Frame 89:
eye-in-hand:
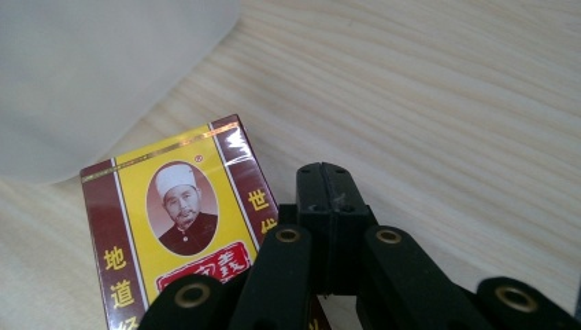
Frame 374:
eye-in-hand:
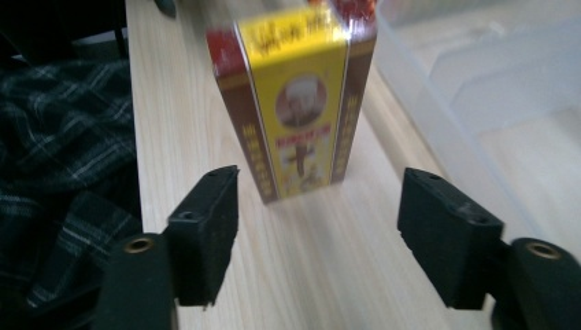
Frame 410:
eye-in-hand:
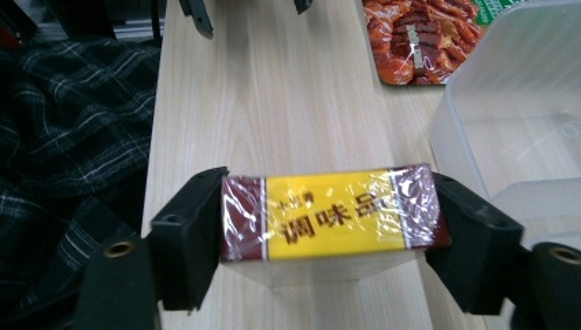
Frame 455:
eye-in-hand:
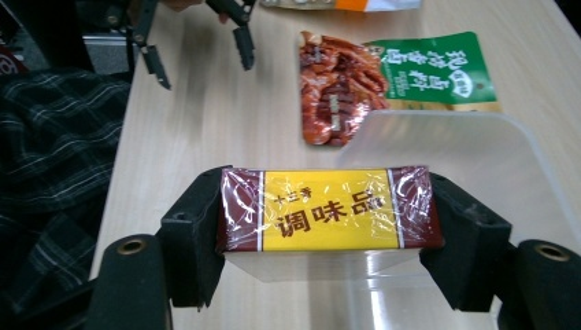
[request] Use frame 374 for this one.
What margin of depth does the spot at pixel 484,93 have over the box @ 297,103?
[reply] approx. 5.6cm
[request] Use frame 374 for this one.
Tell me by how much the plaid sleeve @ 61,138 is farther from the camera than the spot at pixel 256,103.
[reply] approx. 14.3cm
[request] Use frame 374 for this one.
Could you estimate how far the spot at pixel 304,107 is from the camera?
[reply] approx. 12.9cm
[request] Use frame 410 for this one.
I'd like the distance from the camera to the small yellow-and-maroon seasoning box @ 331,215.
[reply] approx. 7.1cm
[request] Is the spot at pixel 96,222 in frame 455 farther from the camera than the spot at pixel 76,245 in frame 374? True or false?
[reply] true
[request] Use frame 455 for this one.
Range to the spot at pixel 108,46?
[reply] approx. 112.3cm
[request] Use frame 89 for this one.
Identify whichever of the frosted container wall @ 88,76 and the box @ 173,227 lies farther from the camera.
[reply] the frosted container wall
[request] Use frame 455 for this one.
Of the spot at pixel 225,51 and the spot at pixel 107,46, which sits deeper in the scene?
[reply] the spot at pixel 107,46
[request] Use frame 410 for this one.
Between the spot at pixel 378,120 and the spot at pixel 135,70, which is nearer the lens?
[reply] the spot at pixel 378,120
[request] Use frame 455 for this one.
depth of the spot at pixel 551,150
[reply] approx. 33.9cm
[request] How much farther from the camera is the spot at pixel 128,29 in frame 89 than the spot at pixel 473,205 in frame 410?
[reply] 8.9cm
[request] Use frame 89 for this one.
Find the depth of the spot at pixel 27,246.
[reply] approx. 11.6cm
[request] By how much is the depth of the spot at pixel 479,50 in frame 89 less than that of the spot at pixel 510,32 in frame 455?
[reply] 26.6cm
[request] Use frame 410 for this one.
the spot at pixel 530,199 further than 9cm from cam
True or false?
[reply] true
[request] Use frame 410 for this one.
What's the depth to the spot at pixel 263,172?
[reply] approx. 21.5cm
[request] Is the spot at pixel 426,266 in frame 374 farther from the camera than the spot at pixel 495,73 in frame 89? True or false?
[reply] false
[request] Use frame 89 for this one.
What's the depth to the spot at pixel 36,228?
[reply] approx. 11.9cm
